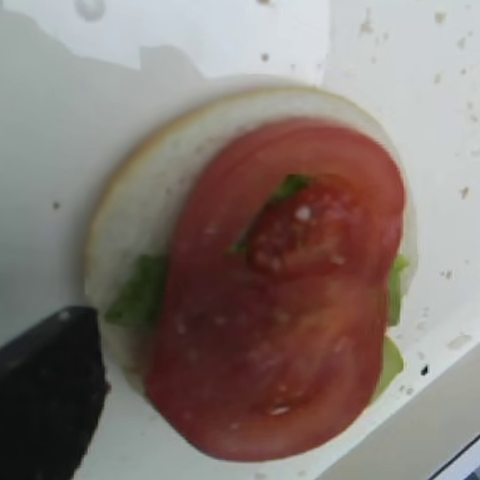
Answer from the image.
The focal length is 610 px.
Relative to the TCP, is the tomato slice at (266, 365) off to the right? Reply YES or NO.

NO.

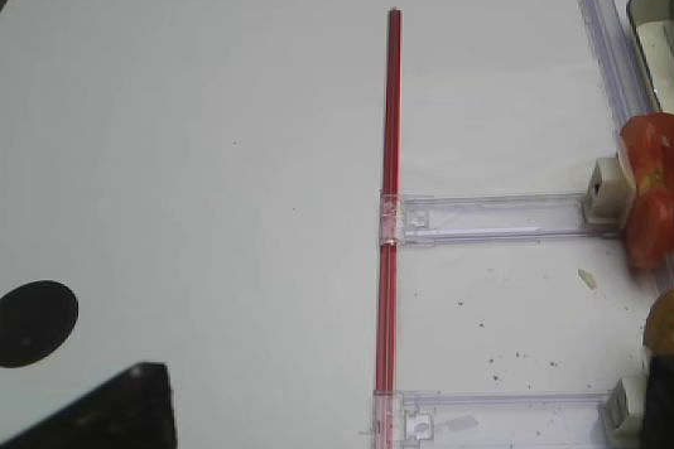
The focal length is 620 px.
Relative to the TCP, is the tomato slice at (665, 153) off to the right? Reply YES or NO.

YES.

